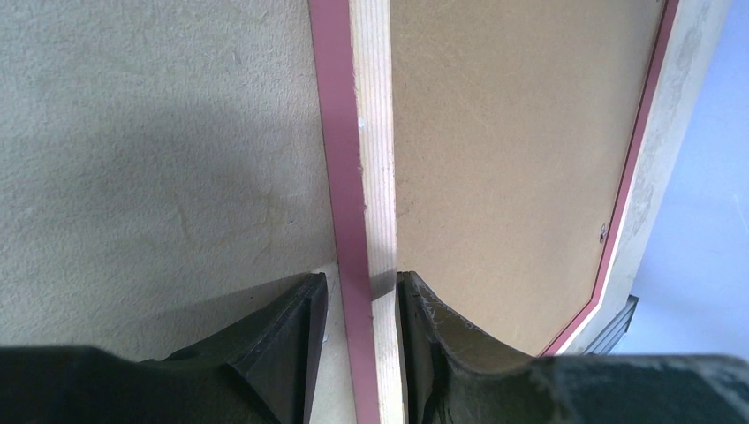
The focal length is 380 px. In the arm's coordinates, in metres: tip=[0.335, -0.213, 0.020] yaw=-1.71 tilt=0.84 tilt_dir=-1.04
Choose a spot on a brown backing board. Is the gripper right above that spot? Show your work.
Brown backing board: at (518, 72)
Spot straight below the gripper: (355, 276)
Offset right in the image ≈ 0.122 m
Offset up in the image ≈ 0.077 m
Image right, in the arm's axes = (cos(yaw), sin(yaw)) = (cos(-1.71), sin(-1.71)) = (-0.139, -0.990)
Image up, in the arm's axes = (-sin(yaw), cos(yaw)) = (0.990, -0.139)
Move = offset right × image right + offset up × image up = 0.122 × (-0.139, -0.990) + 0.077 × (0.990, -0.139) = (0.059, -0.131) m
Target = tip + move = (0.335, -0.213) + (0.059, -0.131) = (0.394, -0.344) m
Distance to move = √(0.059² + (-0.131)²) = 0.144 m
Lined up (within 0.02 m)? 0.144 ≥ 0.02, so no
